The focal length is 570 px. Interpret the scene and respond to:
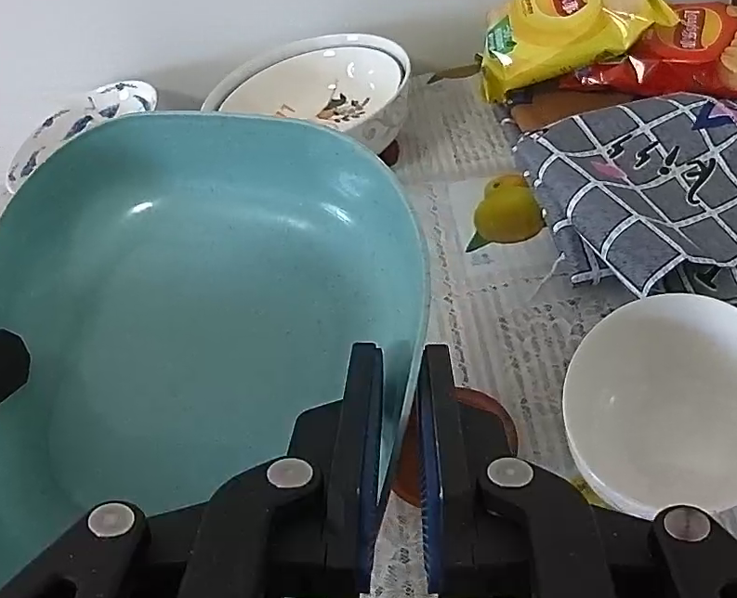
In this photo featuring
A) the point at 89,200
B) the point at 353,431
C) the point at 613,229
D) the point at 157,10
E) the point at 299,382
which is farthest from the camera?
the point at 157,10

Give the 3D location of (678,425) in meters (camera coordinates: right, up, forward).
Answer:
(0.167, -0.075, 0.277)

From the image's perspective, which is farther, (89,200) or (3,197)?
(3,197)

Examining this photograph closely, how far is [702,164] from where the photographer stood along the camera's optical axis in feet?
1.161

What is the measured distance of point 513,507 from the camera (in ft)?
0.240

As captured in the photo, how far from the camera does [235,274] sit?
16.2cm

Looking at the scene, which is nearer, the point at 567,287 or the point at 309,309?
the point at 309,309

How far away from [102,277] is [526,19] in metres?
0.429

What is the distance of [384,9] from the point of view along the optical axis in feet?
1.757

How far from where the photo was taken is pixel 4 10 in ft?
1.584

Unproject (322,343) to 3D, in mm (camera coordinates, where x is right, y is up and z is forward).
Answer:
(-12, -12, 149)

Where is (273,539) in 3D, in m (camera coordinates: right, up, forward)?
(-0.013, -0.032, 0.070)

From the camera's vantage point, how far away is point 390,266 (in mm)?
144

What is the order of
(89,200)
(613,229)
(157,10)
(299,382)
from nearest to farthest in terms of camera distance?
(299,382)
(89,200)
(613,229)
(157,10)

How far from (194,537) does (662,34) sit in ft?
1.704

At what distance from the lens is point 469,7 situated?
0.537 meters

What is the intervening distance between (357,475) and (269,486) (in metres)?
0.013

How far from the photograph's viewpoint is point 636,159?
368 millimetres

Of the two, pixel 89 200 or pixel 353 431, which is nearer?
pixel 353 431

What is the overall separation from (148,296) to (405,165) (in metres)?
0.347

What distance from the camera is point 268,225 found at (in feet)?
0.537

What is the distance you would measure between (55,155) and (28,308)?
1.98 inches

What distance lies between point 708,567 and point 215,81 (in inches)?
24.67
